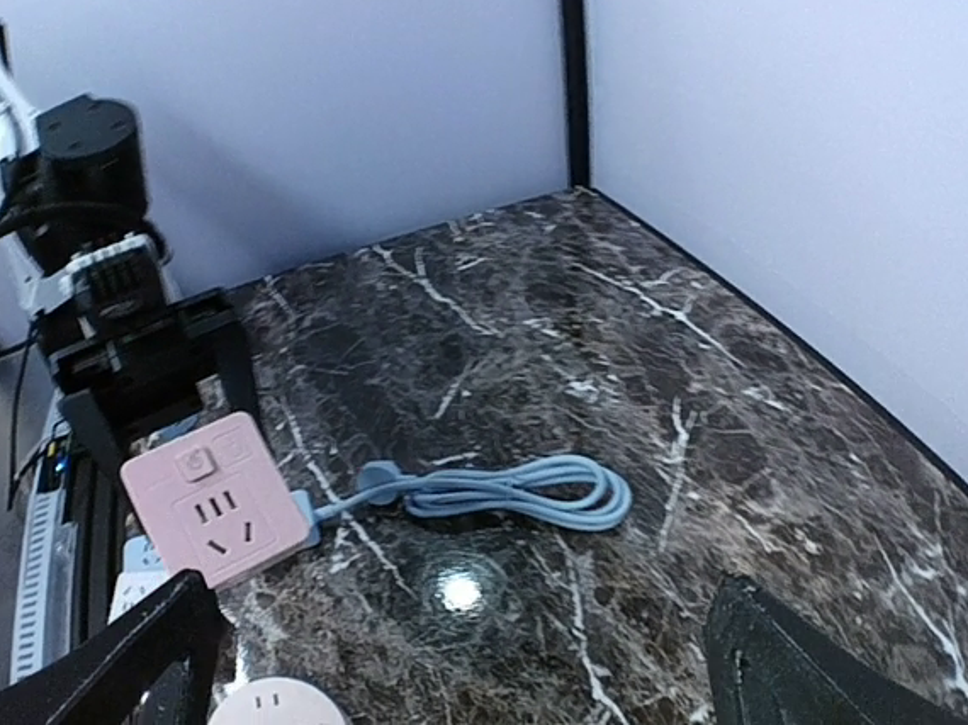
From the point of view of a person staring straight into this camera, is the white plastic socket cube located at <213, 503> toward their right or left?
Right
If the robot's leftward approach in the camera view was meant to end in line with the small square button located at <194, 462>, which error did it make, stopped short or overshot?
Stopped short
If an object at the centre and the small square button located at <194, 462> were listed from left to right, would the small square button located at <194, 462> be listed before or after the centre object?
Before
